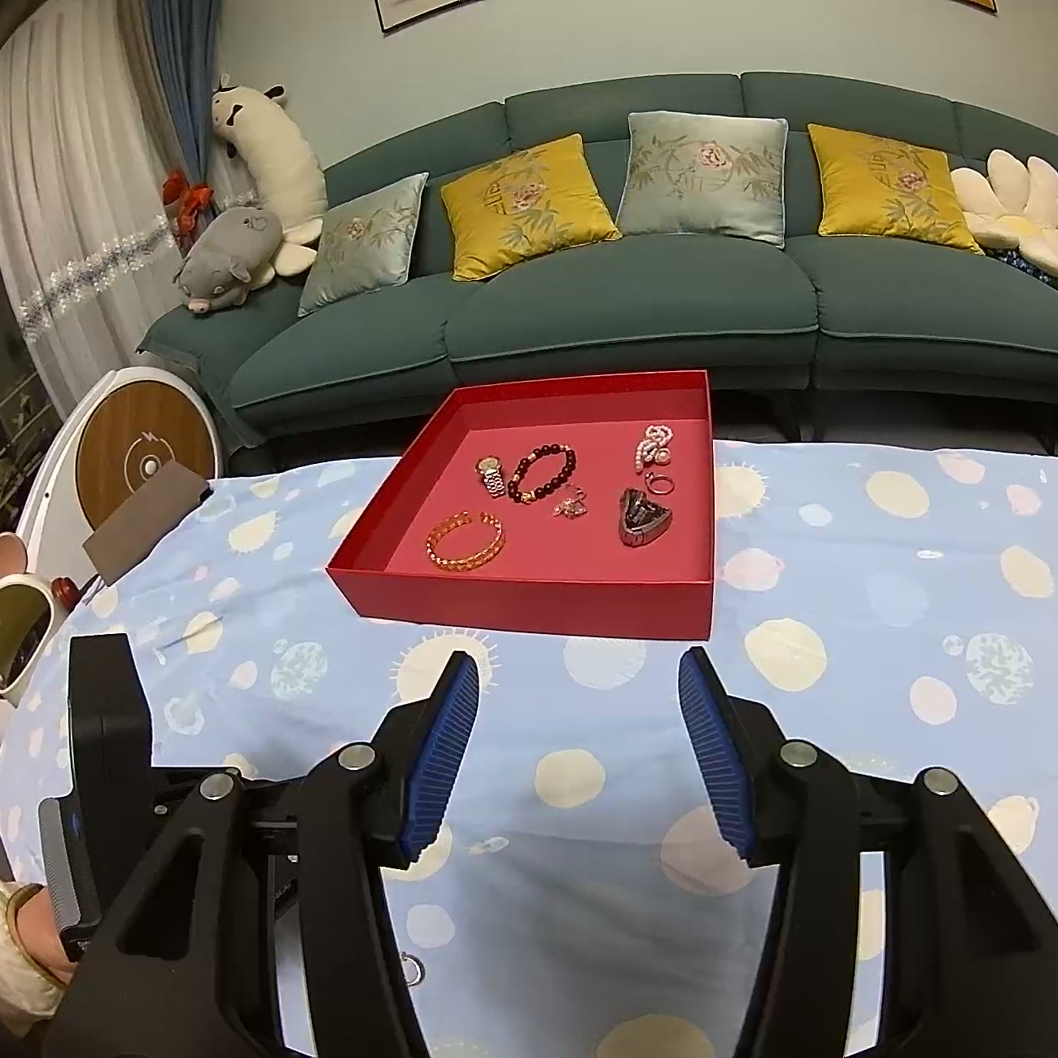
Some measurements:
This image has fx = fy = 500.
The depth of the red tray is 0.254 metres.
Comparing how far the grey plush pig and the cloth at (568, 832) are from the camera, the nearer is the cloth.
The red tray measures 0.251 metres across.
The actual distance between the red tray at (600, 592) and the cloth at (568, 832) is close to 0.121 metres.
